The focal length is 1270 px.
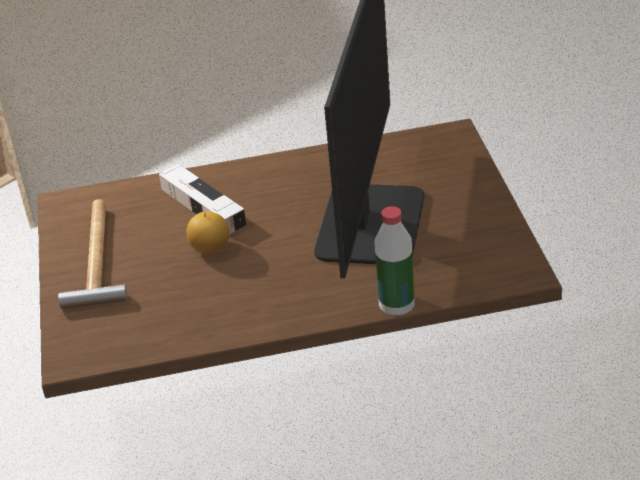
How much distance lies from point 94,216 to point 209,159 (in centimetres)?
132.3

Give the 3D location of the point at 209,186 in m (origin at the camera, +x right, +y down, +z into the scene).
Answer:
(-0.200, -0.097, 2.307)

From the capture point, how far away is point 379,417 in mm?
2745

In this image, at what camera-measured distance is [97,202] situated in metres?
2.317

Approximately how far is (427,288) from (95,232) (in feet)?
1.972

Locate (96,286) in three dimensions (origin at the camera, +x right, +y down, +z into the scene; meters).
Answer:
(-0.374, 0.078, 2.128)

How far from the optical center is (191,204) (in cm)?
230.2

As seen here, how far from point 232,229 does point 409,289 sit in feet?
1.266

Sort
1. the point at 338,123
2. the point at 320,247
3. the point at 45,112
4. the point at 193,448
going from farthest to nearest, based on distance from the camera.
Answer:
1. the point at 45,112
2. the point at 193,448
3. the point at 320,247
4. the point at 338,123

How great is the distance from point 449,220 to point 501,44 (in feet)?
6.104

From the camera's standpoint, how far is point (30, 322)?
309.4 cm

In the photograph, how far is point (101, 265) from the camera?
2.183m

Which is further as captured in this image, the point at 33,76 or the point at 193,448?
the point at 33,76

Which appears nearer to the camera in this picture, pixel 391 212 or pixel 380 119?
pixel 391 212

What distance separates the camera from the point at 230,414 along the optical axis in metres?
2.790

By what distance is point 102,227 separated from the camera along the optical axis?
2.265 meters

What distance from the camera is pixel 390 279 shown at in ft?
6.559
